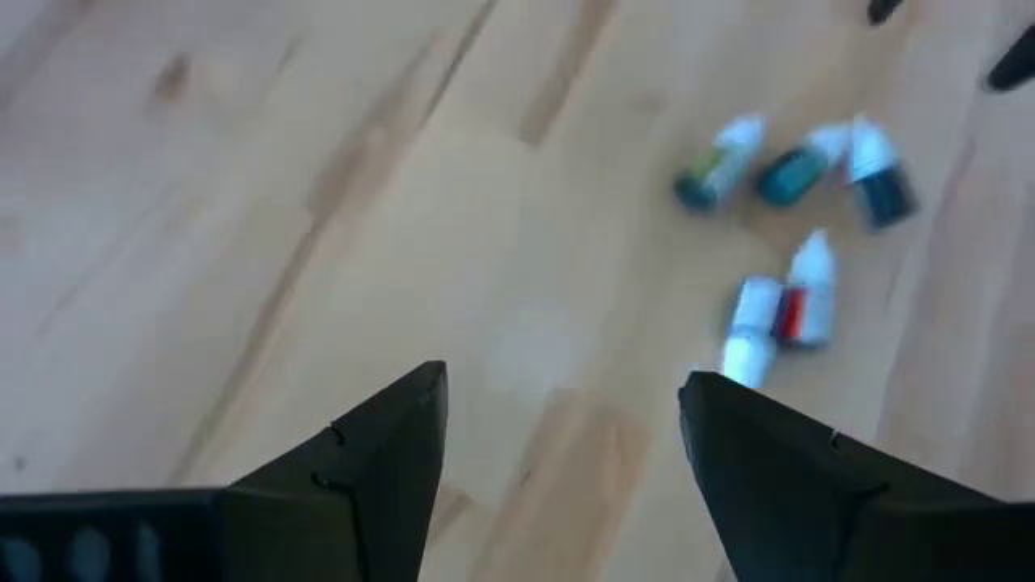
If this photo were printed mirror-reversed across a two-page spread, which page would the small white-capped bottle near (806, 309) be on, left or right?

left

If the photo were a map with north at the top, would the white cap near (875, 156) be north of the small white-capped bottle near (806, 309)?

yes

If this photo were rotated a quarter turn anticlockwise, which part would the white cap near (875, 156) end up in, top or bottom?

top

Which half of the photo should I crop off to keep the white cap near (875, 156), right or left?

left

